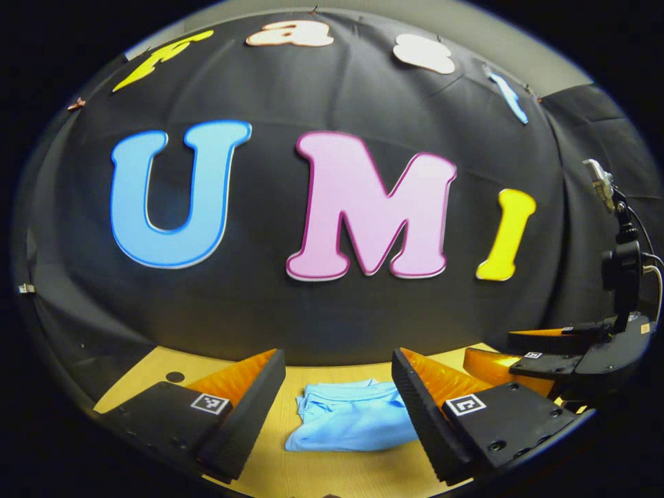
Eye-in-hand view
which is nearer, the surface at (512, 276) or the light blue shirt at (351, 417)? It's the light blue shirt at (351, 417).
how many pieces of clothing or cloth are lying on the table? there's just one on the table.
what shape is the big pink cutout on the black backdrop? the letter m
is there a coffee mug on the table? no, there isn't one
